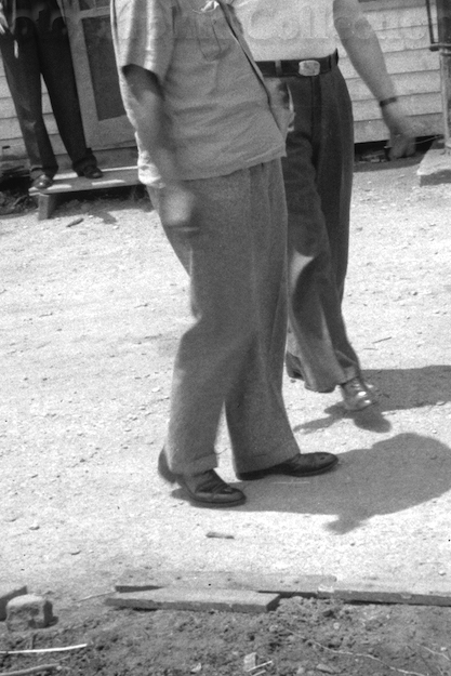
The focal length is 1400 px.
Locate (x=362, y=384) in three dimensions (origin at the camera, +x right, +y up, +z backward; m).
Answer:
(0.51, -0.17, -5.20)

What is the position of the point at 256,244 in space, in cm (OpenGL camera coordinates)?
(10, 29, -440)

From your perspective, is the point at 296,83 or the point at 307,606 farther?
the point at 296,83

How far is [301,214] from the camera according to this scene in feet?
16.5

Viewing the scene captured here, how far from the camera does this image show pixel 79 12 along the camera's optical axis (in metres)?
9.31

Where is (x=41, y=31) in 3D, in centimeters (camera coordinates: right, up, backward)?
(-120, 199, -905)

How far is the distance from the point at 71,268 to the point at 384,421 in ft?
10.6

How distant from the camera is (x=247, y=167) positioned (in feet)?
14.1

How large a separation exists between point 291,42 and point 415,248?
8.46 feet

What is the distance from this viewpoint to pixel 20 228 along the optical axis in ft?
29.8

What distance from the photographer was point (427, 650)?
3.42m

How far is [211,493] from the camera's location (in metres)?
4.56

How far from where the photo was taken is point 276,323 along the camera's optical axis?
14.9 ft

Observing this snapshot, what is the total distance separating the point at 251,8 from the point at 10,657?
2.43 meters

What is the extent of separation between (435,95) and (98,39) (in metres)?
2.29

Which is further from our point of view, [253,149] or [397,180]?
[397,180]

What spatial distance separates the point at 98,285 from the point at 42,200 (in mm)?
1816

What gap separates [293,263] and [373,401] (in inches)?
23.8

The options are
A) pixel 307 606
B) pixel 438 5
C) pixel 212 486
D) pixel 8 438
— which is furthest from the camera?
pixel 438 5

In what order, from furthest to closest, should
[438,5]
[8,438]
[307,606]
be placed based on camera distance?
[438,5] > [8,438] > [307,606]

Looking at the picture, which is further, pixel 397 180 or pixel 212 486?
pixel 397 180

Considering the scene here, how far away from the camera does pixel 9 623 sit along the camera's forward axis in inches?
150

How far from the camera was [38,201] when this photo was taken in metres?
9.20
